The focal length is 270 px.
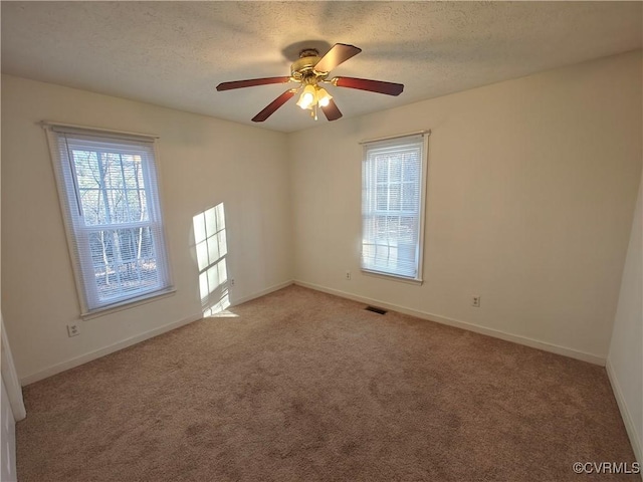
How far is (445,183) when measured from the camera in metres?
2.85

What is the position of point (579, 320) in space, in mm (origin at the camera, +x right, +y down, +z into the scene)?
(2218, 687, 2328)

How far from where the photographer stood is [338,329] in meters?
3.00

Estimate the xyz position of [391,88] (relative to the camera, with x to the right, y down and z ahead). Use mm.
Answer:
(443, -966, 1718)

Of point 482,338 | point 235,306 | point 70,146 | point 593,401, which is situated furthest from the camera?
point 235,306

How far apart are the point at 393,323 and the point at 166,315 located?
101 inches

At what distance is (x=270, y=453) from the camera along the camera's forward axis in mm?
1574

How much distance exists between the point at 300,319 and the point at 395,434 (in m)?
1.75

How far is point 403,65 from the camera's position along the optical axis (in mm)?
2113

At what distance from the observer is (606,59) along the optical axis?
2.01 meters

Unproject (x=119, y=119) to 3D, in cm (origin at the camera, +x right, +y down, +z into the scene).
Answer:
(-191, -114, 255)

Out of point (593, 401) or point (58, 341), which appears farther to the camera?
point (58, 341)

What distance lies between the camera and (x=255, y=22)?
5.06ft

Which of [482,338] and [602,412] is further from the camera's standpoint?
[482,338]

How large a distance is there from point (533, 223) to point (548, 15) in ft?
5.13

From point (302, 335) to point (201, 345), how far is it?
3.37 feet

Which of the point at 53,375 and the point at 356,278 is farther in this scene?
the point at 356,278

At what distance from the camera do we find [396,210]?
3.26 metres

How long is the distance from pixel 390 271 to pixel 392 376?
145 centimetres

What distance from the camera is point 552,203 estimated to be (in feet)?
7.62

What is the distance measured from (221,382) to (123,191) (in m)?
2.03

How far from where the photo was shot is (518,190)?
2.46m

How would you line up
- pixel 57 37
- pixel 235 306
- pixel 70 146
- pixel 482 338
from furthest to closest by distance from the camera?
pixel 235 306
pixel 482 338
pixel 70 146
pixel 57 37
